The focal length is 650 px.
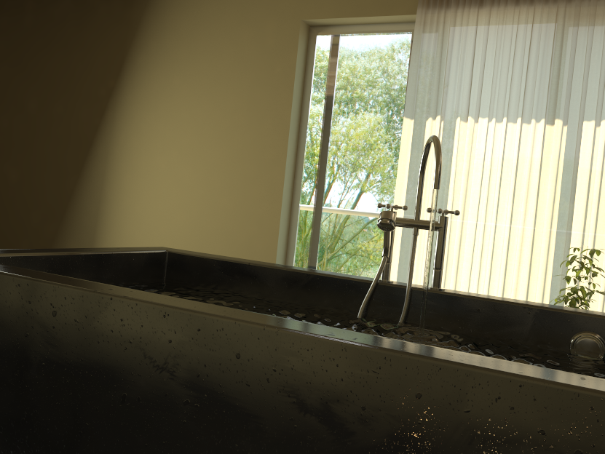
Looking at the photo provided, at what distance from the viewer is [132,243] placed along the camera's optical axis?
17.2ft

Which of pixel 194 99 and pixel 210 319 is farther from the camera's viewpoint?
pixel 194 99

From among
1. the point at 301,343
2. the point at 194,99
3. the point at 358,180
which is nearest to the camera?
the point at 301,343

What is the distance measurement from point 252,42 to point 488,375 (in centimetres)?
421

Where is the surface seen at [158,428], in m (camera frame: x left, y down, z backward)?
(0.27, 0.38, -1.20)

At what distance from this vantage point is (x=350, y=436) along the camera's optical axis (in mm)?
1043

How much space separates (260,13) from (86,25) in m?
1.73

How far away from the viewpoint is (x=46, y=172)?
566 cm

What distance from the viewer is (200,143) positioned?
4.97 metres

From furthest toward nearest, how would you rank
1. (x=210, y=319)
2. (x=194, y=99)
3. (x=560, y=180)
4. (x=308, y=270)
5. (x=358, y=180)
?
(x=194, y=99) > (x=358, y=180) > (x=560, y=180) > (x=308, y=270) > (x=210, y=319)

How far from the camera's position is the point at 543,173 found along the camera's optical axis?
12.8ft

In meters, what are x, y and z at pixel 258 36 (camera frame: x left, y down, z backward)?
(0.33, -1.42, -4.78)

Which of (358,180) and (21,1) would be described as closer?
(358,180)

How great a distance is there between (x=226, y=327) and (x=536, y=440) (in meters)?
0.52

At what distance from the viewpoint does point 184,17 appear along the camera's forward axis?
506cm

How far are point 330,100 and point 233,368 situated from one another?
149 inches

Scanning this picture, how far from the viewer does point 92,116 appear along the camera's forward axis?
5447mm

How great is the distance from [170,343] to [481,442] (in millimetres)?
564

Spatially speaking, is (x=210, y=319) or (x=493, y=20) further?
(x=493, y=20)

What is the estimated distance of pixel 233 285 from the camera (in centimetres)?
226

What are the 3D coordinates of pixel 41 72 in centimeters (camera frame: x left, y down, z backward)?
(236, -140, -571)

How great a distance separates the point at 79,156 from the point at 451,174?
3.19 m

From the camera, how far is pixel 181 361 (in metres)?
1.18
